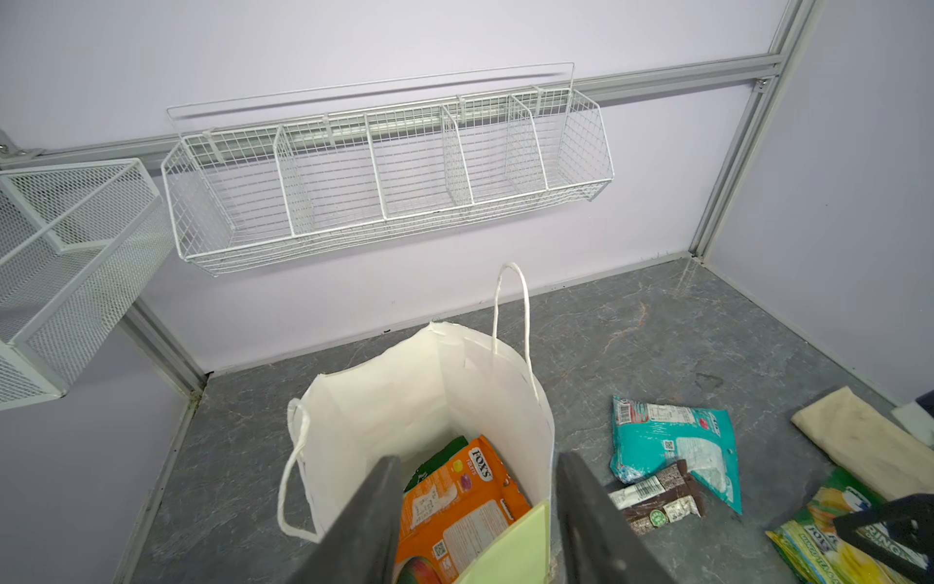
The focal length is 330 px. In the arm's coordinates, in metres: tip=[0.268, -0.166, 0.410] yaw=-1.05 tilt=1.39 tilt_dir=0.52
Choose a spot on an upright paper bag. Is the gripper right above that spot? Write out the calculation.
Upright paper bag: pixel (404, 384)
Where the gripper would land: below the picture
Gap right in the picture ≈ -0.078 m
Gap up in the picture ≈ 0.185 m
Picture right, in the arm's axes = (cos(yaw), sin(yaw)) = (cos(-1.05), sin(-1.05)) = (0.498, -0.867)
Picture up, in the arm's axes = (-sin(yaw), cos(yaw)) = (0.867, 0.498)
Move = gap right × picture right + gap up × picture up = -0.078 × (0.498, -0.867) + 0.185 × (0.867, 0.498) = (0.122, 0.160) m
Target = tip + move = (0.268, -0.166) + (0.122, 0.160) = (0.390, -0.006) m
Distance to move = √(0.122² + 0.160²) = 0.201 m
Lined up (within 0.02 m)? 0.201 ≥ 0.02, so no
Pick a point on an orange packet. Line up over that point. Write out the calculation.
Orange packet: pixel (465, 499)
Where the gripper would land: below the picture
Gap right in the picture ≈ -0.016 m
Gap up in the picture ≈ 0.111 m
Picture right, in the arm's axes = (cos(yaw), sin(yaw)) = (cos(-1.05), sin(-1.05)) = (0.498, -0.867)
Picture up, in the arm's axes = (-sin(yaw), cos(yaw)) = (0.867, 0.498)
Move = gap right × picture right + gap up × picture up = -0.016 × (0.498, -0.867) + 0.111 × (0.867, 0.498) = (0.088, 0.069) m
Target = tip + move = (0.268, -0.166) + (0.088, 0.069) = (0.356, -0.097) m
Distance to move = √(0.088² + 0.069²) = 0.112 m
Lined up to begin with (within 0.02 m)? 0.112 ≥ 0.02, so no
